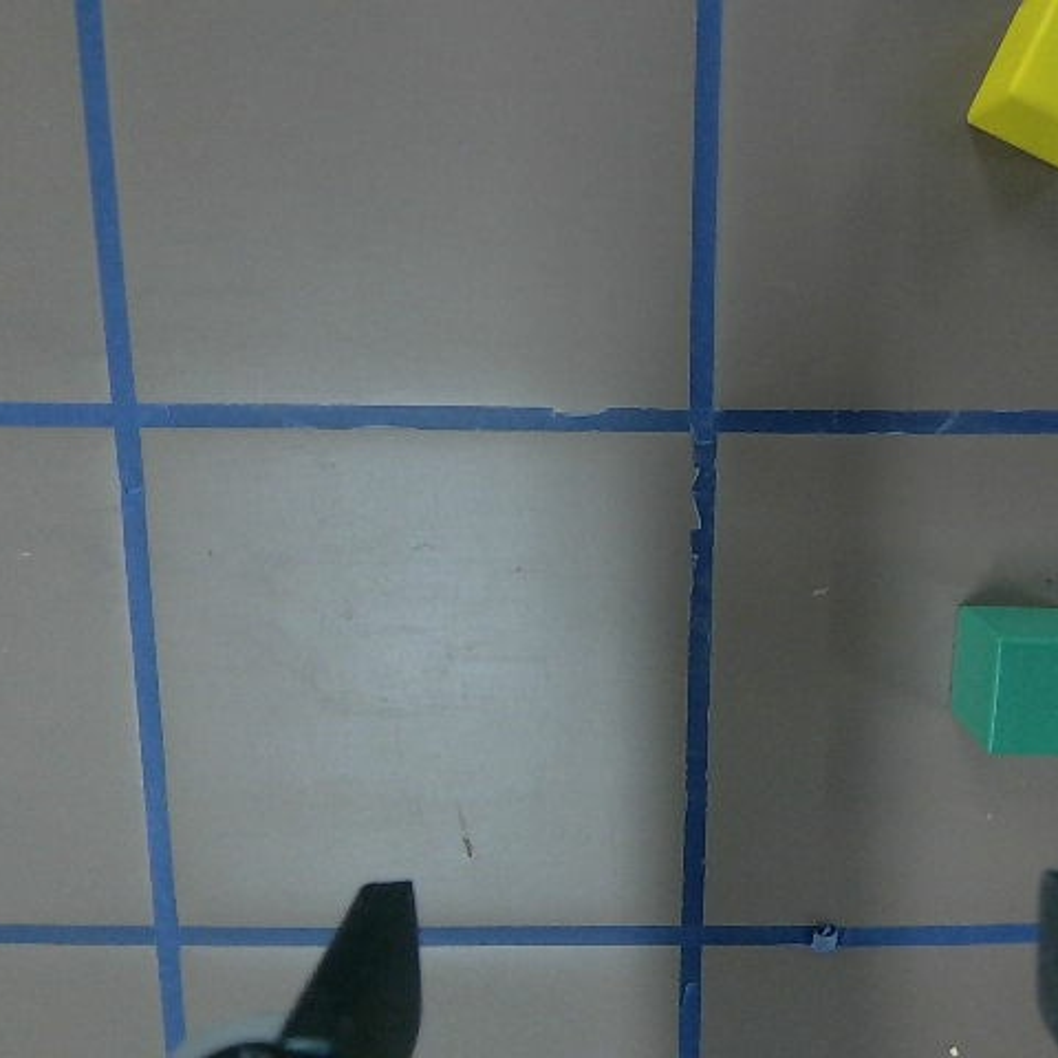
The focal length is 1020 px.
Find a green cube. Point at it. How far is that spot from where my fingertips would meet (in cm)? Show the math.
Where the fingertips would meet: pixel (720, 899), depth ≈ 16.0 cm
Green cube: pixel (1034, 666), depth ≈ 40.0 cm
Forward = object depth - fingertip depth = 40.0 - 16.0 = 24.0 cm
Right of the fingertips ≈ 14.2 cm
Down from the fingertips ≈ -0.5 cm
Straight-line distance = √(forward² + right² + down²) = √(24.0² + 14.2² + (-0.5)²) = 27.9 cm
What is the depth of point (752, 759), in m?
0.46
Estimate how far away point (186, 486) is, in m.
0.43
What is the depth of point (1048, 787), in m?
0.46
